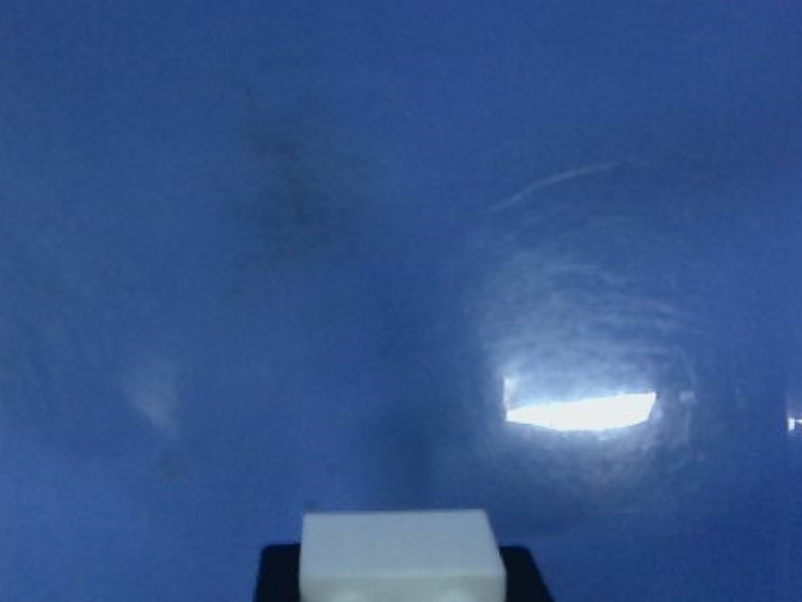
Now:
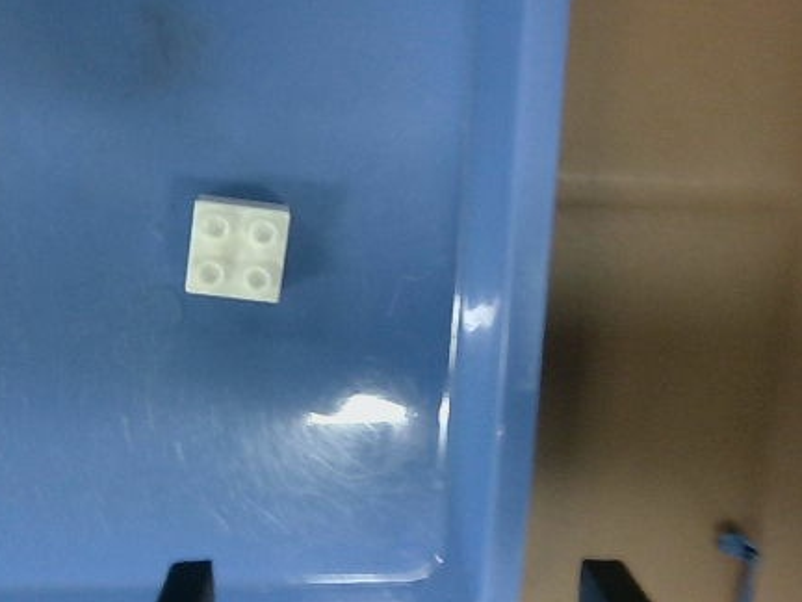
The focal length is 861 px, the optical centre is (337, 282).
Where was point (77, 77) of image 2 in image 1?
[165, 274]
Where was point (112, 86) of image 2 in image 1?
[226, 282]
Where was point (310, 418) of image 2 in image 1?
out of view
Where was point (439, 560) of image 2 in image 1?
out of view
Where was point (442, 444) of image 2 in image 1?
out of view
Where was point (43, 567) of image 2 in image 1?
out of view
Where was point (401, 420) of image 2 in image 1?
out of view
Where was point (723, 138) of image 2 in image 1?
out of view
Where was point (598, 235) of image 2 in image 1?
out of view
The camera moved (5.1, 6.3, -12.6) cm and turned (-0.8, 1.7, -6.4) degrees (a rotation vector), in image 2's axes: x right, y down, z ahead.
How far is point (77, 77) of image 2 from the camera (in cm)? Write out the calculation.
Match in image 1: (165, 274)
Lens distortion: small
Without the rotation = (165, 274) rotated by (0.8, -1.7, 6.4) degrees = (141, 241)
Shift in y = 241 − 77 = 164 px
Pixels from centre = 241 − 282 = -41 px
Depth = (focal length × move down − pixels from centre × move ahead) ÷ shift = (861 × 6.3 − (-41) × (-12.6)) ÷ 164 = (5424.3 − 516.6) ÷ 164 = 4907.7 ÷ 164 = 29.9 cm
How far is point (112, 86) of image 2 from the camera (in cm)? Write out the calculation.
Match in image 1: (226, 282)
Lens distortion: small
Without the rotation = (226, 282) rotated by (0.8, -1.7, 6.4) degrees = (201, 256)
Shift in y = 256 − 86 = 170 px
Pixels from centre = 256 − 282 = -26 px
Depth = (focal length × move down − pixels from centre × move ahead) ÷ shift = (861 × 6.3 − (-26) × (-12.6)) ÷ 170 = (5424.3 − 327.6) ÷ 170 = 5096.7 ÷ 170 = 30.0 cm
